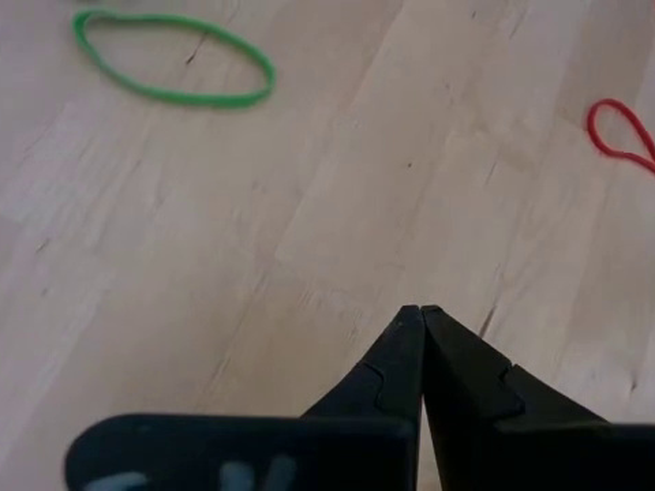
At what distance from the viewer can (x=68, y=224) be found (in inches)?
6.49

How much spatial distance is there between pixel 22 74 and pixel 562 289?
0.793 feet

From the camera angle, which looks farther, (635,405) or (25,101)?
(635,405)

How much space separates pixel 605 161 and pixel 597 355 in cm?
10.1

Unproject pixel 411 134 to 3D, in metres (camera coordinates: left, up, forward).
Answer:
(-0.039, 0.051, 0.200)

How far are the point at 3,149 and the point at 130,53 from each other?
2.26 inches

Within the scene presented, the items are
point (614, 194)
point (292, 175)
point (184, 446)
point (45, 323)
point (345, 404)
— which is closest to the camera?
point (184, 446)

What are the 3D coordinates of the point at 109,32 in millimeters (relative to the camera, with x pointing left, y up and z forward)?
(84, 83, 180)

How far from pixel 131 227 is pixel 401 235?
106mm

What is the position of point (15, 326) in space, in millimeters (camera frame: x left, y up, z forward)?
(104, -27, 156)

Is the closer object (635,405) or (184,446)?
(184,446)

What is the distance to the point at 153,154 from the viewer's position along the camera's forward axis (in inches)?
6.90

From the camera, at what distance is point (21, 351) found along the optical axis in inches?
6.11

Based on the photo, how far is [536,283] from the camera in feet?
0.659

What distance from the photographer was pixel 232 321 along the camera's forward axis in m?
0.170

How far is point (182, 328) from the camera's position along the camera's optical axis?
0.545 feet

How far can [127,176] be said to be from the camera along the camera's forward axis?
0.563 feet

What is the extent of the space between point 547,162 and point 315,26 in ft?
0.426

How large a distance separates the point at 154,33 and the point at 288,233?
0.317ft

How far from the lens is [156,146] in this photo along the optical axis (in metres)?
0.176

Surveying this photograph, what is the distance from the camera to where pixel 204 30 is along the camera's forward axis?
0.188 meters

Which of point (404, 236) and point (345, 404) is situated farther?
point (404, 236)

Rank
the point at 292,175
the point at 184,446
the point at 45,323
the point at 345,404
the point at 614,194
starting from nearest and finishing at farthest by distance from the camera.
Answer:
the point at 184,446, the point at 345,404, the point at 45,323, the point at 292,175, the point at 614,194
